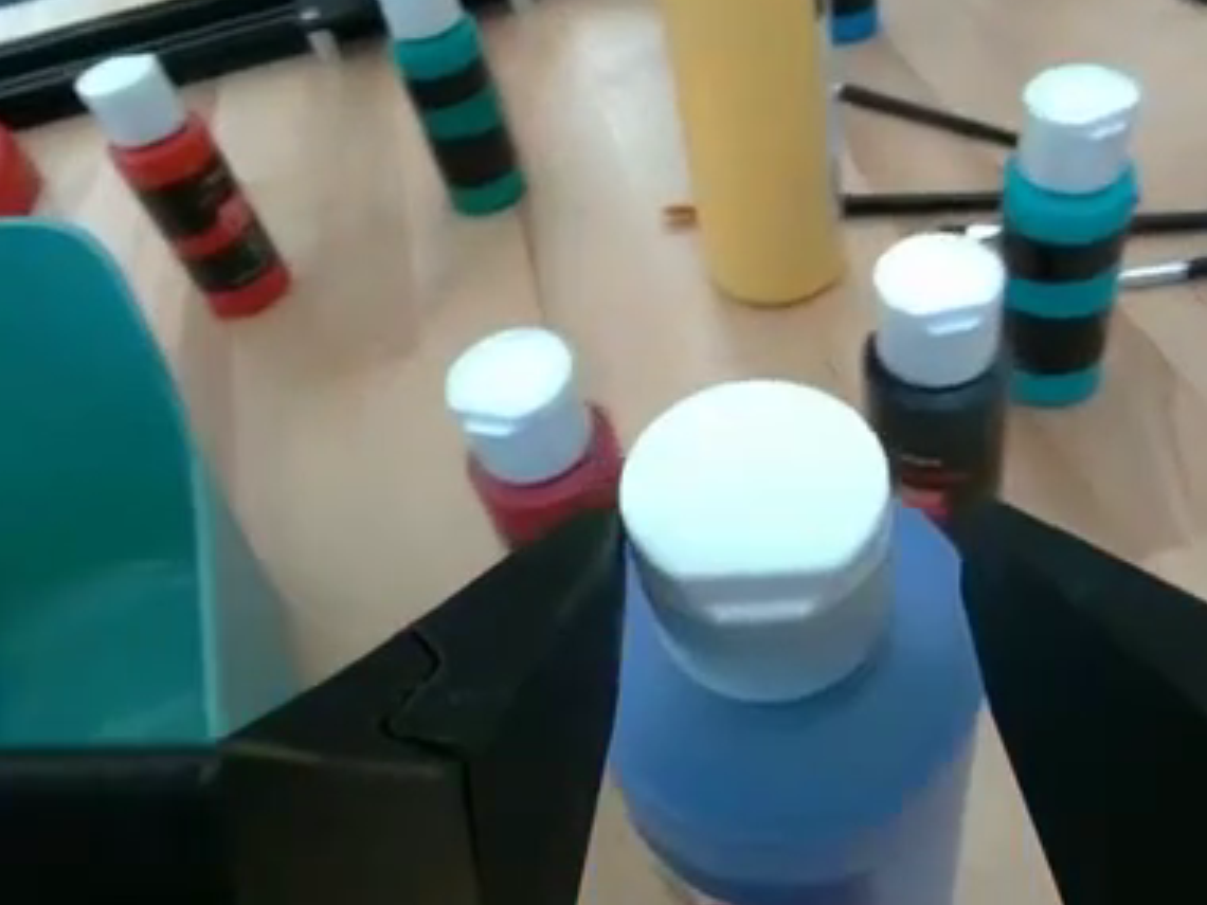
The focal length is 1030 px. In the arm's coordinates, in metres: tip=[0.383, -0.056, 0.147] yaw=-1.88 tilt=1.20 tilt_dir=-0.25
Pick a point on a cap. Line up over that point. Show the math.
Cap: pixel (757, 465)
Where the gripper would land: (802, 557)
Error right in the image ≈ -0.003 m
Error up in the image ≈ 0.003 m
Image right, in the arm's axes = (cos(yaw), sin(yaw)) = (cos(-1.88), sin(-1.88)) = (-0.304, -0.953)
Image up, in the arm's axes = (-sin(yaw), cos(yaw)) = (0.953, -0.304)
Move = error right * image right + error up * image up = -0.003 * (-0.304, -0.953) + 0.003 * (0.953, -0.304) = (0.004, 0.002) m
Goal = tip + move = (0.383, -0.056) + (0.004, 0.002) = (0.387, -0.054) m
Length of the move = sqrt(0.004^2 + 0.002^2) = 0.004 m
Already lined up (within 0.02 m)? 0.004 < 0.02, so yes
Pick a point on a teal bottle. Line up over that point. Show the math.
Teal bottle: pixel (433, 36)
Where the gripper would land: (802, 557)
Error right in the image ≈ -0.118 m
Error up in the image ≈ 0.293 m
Image right, in the arm's axes = (cos(yaw), sin(yaw)) = (cos(-1.88), sin(-1.88)) = (-0.304, -0.953)
Image up, in the arm's axes = (-sin(yaw), cos(yaw)) = (0.953, -0.304)
Move = error right * image right + error up * image up = -0.118 * (-0.304, -0.953) + 0.293 * (0.953, -0.304) = (0.315, 0.023) m
Goal = tip + move = (0.383, -0.056) + (0.315, 0.023) = (0.698, -0.033) m
Length of the move = sqrt(0.315^2 + 0.023^2) = 0.316 m
Already lined up (within 0.02 m)? 0.316 >= 0.02, so no
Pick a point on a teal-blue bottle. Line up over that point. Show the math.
Teal-blue bottle: pixel (1068, 173)
Where the gripper would land: (802, 557)
Error right in the image ≈ 0.073 m
Error up in the image ≈ 0.158 m
Image right, in the arm's axes = (cos(yaw), sin(yaw)) = (cos(-1.88), sin(-1.88)) = (-0.304, -0.953)
Image up, in the arm's axes = (-sin(yaw), cos(yaw)) = (0.953, -0.304)
Move = error right * image right + error up * image up = 0.073 * (-0.304, -0.953) + 0.158 * (0.953, -0.304) = (0.128, -0.118) m
Goal = tip + move = (0.383, -0.056) + (0.128, -0.118) = (0.511, -0.174) m
Length of the move = sqrt(0.128^2 + (-0.118)^2) = 0.174 m
Already lined up (within 0.02 m)? 0.174 >= 0.02, so no
